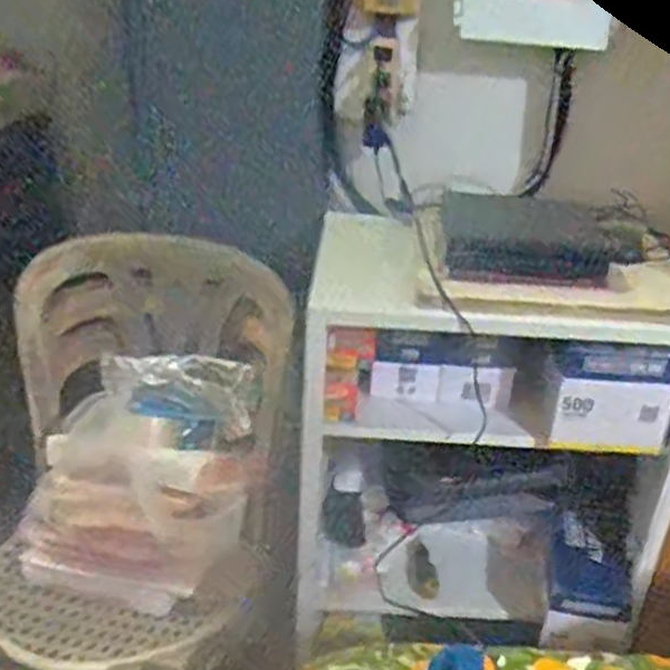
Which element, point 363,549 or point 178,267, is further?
point 178,267

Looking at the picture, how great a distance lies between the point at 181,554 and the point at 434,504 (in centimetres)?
37.3

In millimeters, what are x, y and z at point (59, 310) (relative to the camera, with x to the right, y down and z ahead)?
(-405, -31, 1271)

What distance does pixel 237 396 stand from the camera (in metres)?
1.23

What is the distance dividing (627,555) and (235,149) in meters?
0.83

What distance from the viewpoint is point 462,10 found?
1.07m

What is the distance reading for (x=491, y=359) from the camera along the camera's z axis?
3.392 ft

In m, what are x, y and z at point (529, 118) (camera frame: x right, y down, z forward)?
(0.273, -0.298, 1.154)

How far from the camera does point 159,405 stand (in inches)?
48.17

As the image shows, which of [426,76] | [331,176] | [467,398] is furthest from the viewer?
[331,176]

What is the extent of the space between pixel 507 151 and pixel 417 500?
1.727ft

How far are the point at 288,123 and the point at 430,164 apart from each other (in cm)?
22.9

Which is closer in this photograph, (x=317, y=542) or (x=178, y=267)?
(x=317, y=542)

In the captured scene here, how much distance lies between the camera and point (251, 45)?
1.21 meters

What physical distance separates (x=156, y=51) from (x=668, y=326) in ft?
2.57

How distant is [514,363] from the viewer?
1034 mm

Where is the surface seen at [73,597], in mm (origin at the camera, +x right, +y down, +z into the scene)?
(-355, 359, 1116)

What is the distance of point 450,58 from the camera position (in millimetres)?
1128

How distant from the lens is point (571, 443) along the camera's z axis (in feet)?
3.25

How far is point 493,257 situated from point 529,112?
26.2cm

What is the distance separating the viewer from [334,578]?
1.16 meters

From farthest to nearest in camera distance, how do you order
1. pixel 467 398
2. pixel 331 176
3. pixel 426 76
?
pixel 331 176
pixel 426 76
pixel 467 398
